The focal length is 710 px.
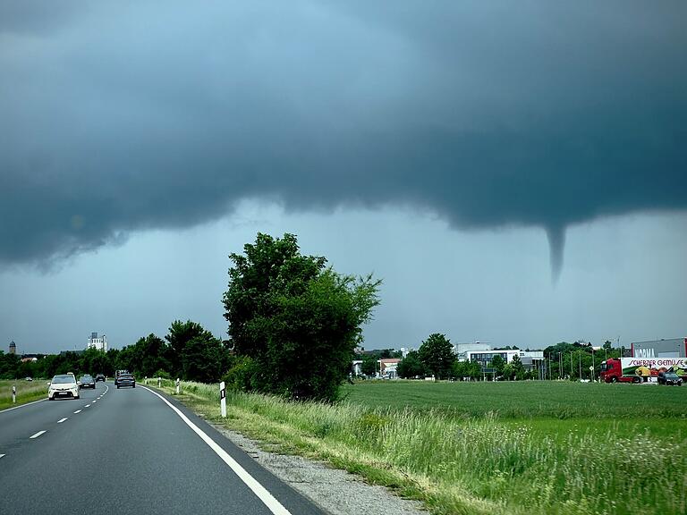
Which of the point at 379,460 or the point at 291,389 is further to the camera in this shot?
the point at 291,389

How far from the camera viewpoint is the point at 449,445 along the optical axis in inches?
541

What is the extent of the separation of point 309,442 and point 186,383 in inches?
2267

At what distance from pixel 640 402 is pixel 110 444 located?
39.4 meters

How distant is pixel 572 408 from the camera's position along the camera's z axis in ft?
140

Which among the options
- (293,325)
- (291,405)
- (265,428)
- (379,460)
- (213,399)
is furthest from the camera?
(213,399)

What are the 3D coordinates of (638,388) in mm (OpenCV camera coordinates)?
(29745, 13225, 71188)

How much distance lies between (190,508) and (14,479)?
418cm

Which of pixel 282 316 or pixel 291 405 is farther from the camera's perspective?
pixel 282 316

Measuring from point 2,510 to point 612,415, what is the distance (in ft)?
116

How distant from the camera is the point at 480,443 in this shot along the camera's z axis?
44.3 feet

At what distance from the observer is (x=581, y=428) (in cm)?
2870

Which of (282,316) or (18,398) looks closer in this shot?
(282,316)

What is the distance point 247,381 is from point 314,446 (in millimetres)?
33000

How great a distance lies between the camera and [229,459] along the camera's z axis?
13.3m

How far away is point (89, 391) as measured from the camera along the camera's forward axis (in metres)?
69.3

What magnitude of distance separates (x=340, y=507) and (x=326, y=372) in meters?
26.4

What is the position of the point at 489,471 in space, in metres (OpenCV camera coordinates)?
(2.44, 3.57, 11.75)

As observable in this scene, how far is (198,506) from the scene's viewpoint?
848 cm

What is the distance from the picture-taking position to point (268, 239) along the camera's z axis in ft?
175

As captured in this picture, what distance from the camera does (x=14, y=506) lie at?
8.63 m

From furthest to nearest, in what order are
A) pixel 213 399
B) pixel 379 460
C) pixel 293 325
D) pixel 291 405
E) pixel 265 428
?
1. pixel 213 399
2. pixel 293 325
3. pixel 291 405
4. pixel 265 428
5. pixel 379 460

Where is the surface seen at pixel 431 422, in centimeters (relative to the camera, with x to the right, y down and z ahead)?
(211, 396, 1692)
